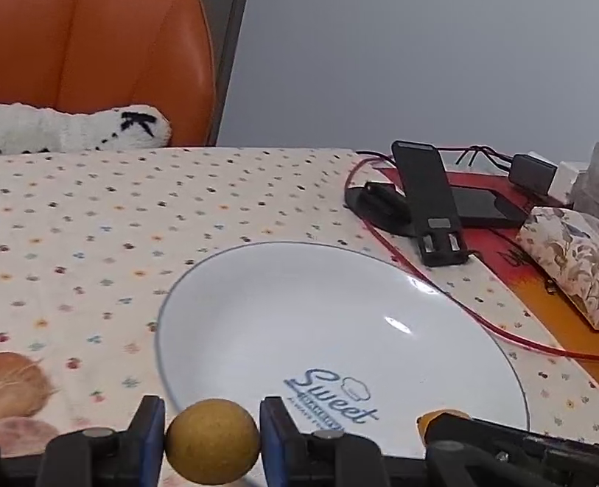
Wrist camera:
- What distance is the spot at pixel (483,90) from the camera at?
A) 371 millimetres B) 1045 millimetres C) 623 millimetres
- B) 1045 millimetres
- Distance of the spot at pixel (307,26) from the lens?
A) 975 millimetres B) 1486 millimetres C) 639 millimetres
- B) 1486 millimetres
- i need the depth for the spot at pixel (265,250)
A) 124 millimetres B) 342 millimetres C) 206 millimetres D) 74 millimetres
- B) 342 millimetres
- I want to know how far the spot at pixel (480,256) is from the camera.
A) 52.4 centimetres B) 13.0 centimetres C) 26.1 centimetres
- A) 52.4 centimetres
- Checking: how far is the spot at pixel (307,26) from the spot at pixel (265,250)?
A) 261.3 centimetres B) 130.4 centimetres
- B) 130.4 centimetres
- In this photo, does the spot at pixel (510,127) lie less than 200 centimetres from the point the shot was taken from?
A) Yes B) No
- A) Yes
